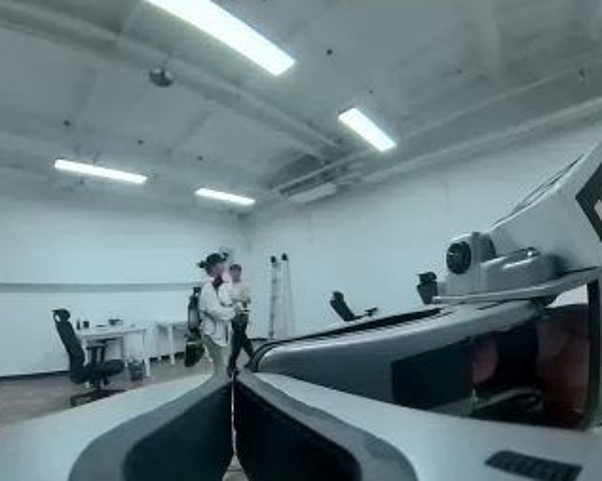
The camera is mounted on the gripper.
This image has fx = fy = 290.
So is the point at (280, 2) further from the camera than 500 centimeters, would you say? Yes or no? no
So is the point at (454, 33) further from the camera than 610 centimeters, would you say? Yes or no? no
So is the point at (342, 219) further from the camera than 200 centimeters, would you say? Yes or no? yes
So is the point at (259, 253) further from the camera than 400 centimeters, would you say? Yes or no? yes
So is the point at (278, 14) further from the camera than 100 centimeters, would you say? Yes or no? yes
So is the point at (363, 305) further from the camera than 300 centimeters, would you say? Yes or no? yes
